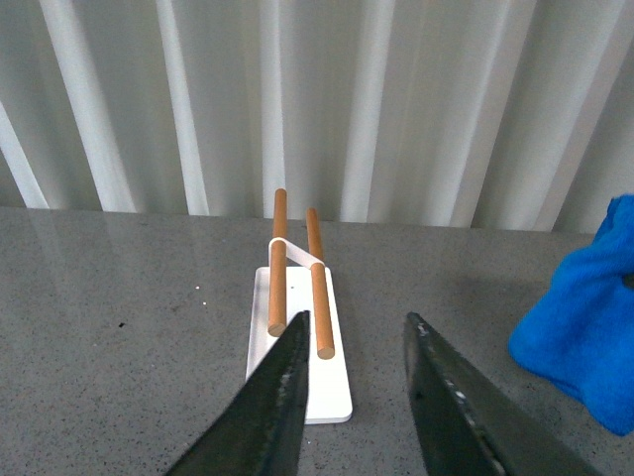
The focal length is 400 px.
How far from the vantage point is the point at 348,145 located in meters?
0.663

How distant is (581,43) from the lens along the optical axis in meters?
0.559

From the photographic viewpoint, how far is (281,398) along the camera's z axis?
0.226 feet

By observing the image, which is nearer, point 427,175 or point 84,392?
point 84,392

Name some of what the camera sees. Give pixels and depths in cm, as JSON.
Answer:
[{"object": "towel", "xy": [584, 328], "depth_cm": 30.9}, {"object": "rack", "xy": [278, 288], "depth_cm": 33.8}]

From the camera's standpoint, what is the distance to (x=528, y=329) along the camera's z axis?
33.2cm

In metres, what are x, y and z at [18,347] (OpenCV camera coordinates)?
(-0.342, 0.118, 0.448)

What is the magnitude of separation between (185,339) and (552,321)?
15.04 inches

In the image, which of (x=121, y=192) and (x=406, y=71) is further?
(x=121, y=192)

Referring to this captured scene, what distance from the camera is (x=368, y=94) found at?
0.601 m

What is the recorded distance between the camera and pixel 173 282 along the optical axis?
1.842 ft

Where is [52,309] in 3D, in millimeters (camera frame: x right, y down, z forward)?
(-340, 84, 502)

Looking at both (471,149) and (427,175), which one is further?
(427,175)

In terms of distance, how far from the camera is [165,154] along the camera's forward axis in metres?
0.706

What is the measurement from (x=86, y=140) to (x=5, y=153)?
0.155 meters

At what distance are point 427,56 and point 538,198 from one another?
0.323 metres

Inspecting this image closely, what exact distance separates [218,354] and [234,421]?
0.412 m

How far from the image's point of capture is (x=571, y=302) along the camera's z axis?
30.8 cm
